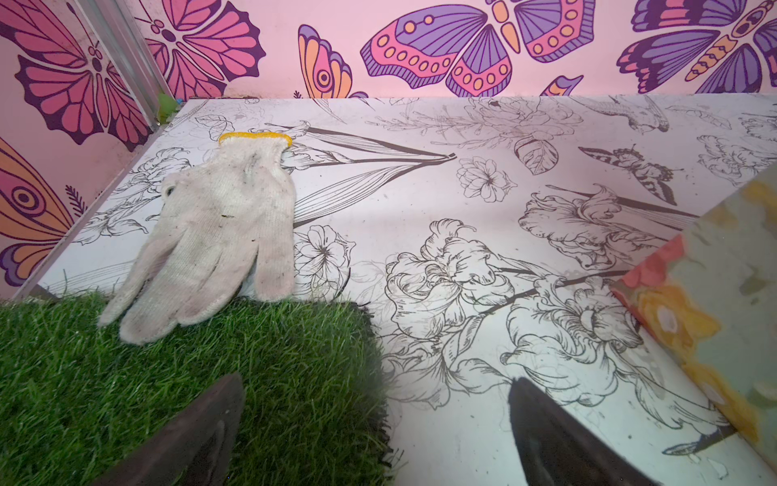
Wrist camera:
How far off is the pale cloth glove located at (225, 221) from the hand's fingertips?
The pale cloth glove located at (225, 221) is 192 millimeters away.
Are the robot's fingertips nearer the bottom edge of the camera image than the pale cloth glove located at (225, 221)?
Yes.
